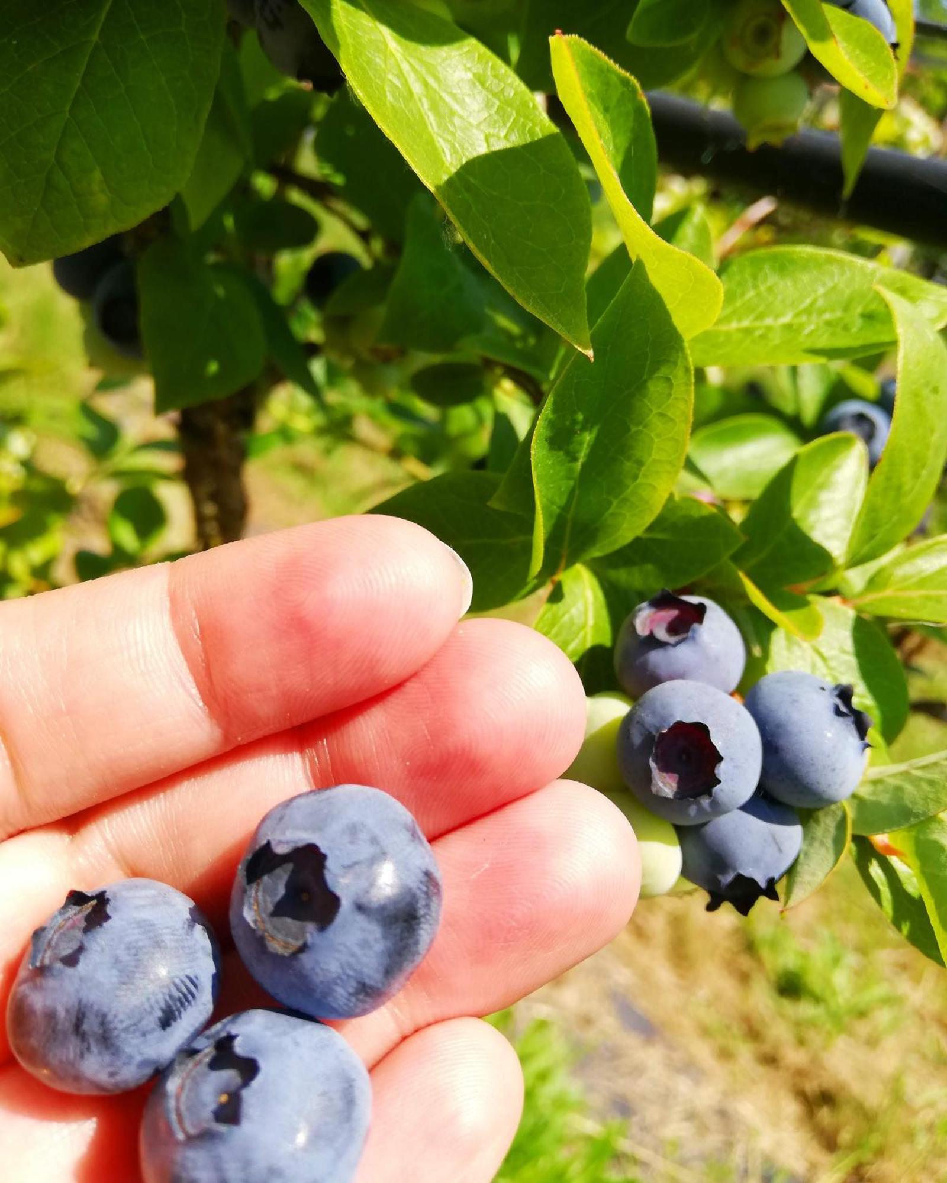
To grasp the cluster of blueberries @ 718,752, what opening width is needed?
0.03 metres.
Based on this photo, what's the distance between the cluster of blueberries @ 718,752 and the unripe pale green berry @ 600,743?
0.02 metres.
